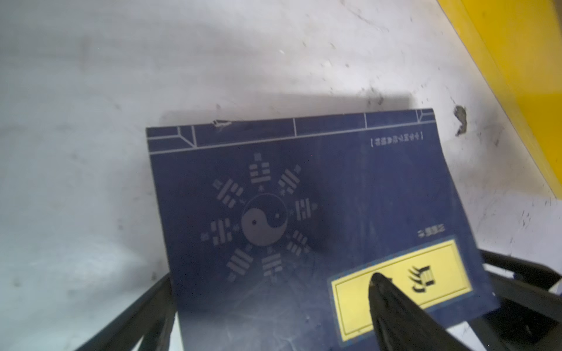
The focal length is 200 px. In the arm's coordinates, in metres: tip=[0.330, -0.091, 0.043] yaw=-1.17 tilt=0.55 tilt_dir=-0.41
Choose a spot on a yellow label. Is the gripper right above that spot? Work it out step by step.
Yellow label: pixel (432, 273)
Spot straight below the gripper: (273, 286)
Gap right in the image: about 0.101 m
Gap up in the image: about -0.011 m (measured in the arm's xy plane; from this camera angle, the point appears above the landing spot)
Image right, in the arm's axes = (cos(yaw), sin(yaw)) = (cos(-1.17), sin(-1.17)) = (0.390, -0.921)
Image up, in the arm's axes = (-sin(yaw), cos(yaw)) = (0.921, 0.390)
Move = gap right * image right + gap up * image up = 0.101 * (0.390, -0.921) + (-0.011) * (0.921, 0.390) = (0.029, -0.097) m
New position = tip + move = (0.330, -0.091) + (0.029, -0.097) = (0.359, -0.188) m
Distance to move = sqrt(0.029^2 + (-0.097)^2) = 0.101 m
Lined up (within 0.02 m)? 0.101 >= 0.02, so no
